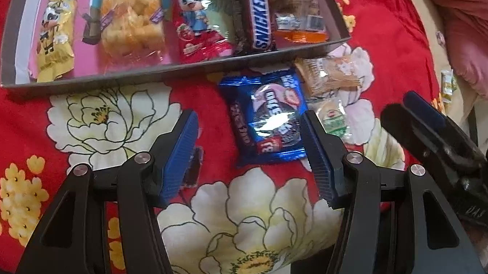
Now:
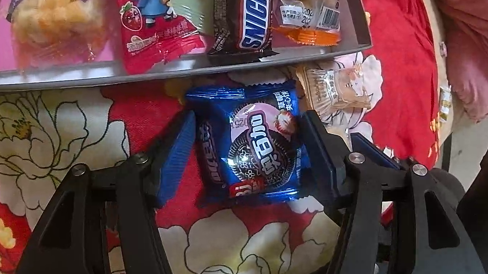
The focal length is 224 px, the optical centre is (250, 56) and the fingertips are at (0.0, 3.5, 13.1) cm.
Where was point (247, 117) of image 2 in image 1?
[263, 93]
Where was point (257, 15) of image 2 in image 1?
[262, 26]
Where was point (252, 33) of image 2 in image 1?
[261, 38]
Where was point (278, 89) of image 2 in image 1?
[284, 74]
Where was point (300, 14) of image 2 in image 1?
[290, 21]
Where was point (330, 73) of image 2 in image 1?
[320, 59]
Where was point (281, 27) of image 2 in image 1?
[278, 31]
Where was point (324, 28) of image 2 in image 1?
[312, 30]
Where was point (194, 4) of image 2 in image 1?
[221, 24]
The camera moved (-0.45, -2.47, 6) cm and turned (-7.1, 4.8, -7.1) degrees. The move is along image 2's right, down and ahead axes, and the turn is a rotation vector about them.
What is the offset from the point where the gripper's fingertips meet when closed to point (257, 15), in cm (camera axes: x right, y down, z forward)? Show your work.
Match in image 1: (262, 26)
Lens distortion: small
Without the rotation = (262, 26) rotated by (7.1, -4.8, 7.1) degrees = (249, -2)
Parallax in y = -2 - 15 = -17 px
Pixels from centre = -2 - 56 = -58 px
Depth = (focal length * move down - pixels from centre * move ahead) / parallax = (224 * (-2.47) - (-58) * 6) / (-17) = (-553.28 - (-348)) / (-17) = -205.28 / (-17) = 12.1 cm
Right of the camera = (x - centre x) * depth / focal length = (257 - 250) * 12.1 / 224 = 0.4 cm
Down from the camera = (y - centre y) * depth / focal length = (15 - 56) * 12.1 / 224 = -2.2 cm
From the fingertips = (right, down, depth) - fingertips = (0.4, -2.2, 12.1) - (0.0, 3.5, 13.1) = (0.4, -5.7, -1.0) cm
Would the fingertips close on that exact spot? no
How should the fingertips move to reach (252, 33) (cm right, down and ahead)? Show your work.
Match in image 1: (261, 38)
Lens distortion: small
Without the rotation = (261, 38) rotated by (7.1, -4.8, 7.1) degrees = (246, 10)
Parallax in y = 10 - 33 = -23 px
Pixels from centre = 10 - 56 = -46 px
Depth = (focal length * move down - pixels from centre * move ahead) / parallax = (224 * (-2.47) - (-46) * 6) / (-23) = (-553.28 - (-276)) / (-23) = -277.28 / (-23) = 12.1 cm
Right of the camera = (x - centre x) * depth / focal length = (252 - 250) * 12.1 / 224 = 0.1 cm
Down from the camera = (y - centre y) * depth / focal length = (33 - 56) * 12.1 / 224 = -1.2 cm
From the fingertips = (right, down, depth) - fingertips = (0.1, -1.2, 12.1) - (0.0, 3.5, 13.1) = (0.1, -4.7, -1.0) cm
Would the fingertips close on that exact spot? no
